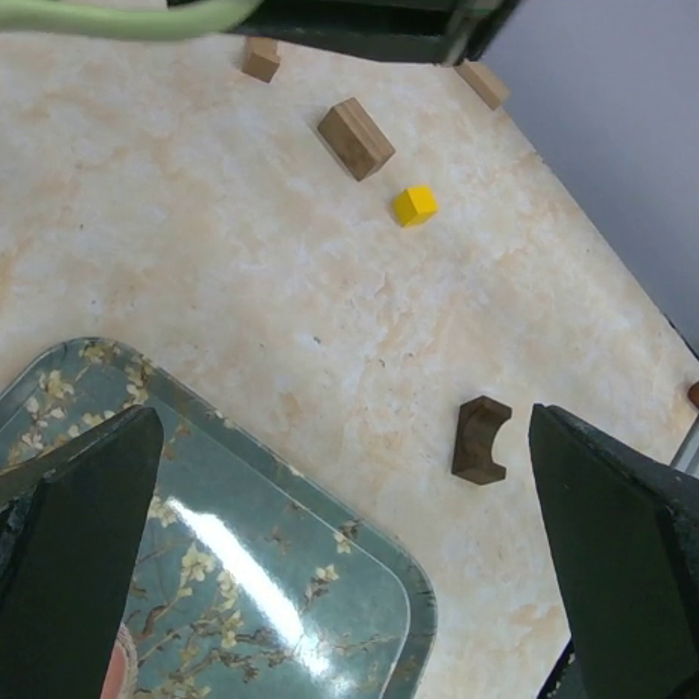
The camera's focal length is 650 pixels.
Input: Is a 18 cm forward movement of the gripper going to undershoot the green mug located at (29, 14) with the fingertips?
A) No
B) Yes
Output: A) No
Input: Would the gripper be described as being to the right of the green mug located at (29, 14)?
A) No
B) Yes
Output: B) Yes
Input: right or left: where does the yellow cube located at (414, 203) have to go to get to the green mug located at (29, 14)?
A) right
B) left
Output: B) left
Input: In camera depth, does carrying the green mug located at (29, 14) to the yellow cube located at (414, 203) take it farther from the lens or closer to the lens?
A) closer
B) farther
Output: B) farther
